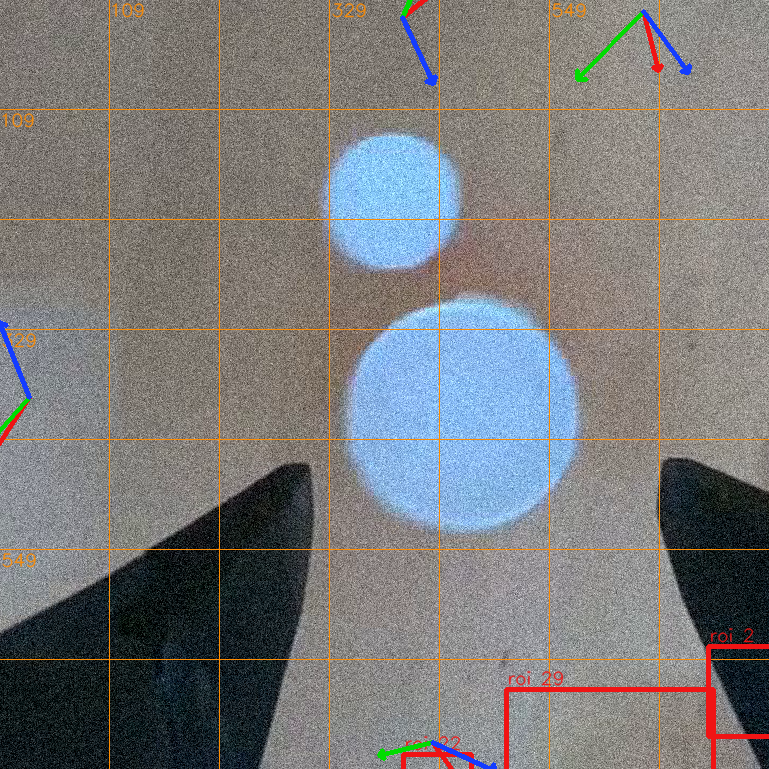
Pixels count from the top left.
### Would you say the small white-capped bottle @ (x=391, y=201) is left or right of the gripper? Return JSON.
{"value": "left"}

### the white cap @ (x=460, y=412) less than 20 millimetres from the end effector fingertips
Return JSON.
{"value": false}

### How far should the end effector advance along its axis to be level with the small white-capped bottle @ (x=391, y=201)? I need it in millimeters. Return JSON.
{"value_mm": 46}

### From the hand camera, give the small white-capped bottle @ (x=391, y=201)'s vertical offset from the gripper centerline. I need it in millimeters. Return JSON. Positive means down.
{"down_mm": -41}

